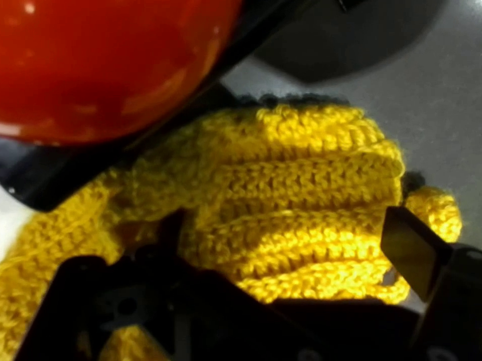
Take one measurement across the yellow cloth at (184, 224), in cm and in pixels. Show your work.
True size ~ 18.7 cm
Edge pixels: (8, 250), (402, 192)
Apparent size = sqrt((402 - 8)**2 + (250 - 192)**2) = 398 px
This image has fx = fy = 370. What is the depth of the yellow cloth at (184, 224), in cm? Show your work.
Depth = focal length * true size / apparent size = 370 * 18.7 / 398 = 17.4 cm
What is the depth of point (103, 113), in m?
0.09
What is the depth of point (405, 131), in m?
0.18
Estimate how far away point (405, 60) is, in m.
0.17
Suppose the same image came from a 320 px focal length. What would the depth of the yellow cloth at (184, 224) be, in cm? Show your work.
Depth = focal length * true size / apparent size = 320 * 18.7 / 398 = 15.0 cm
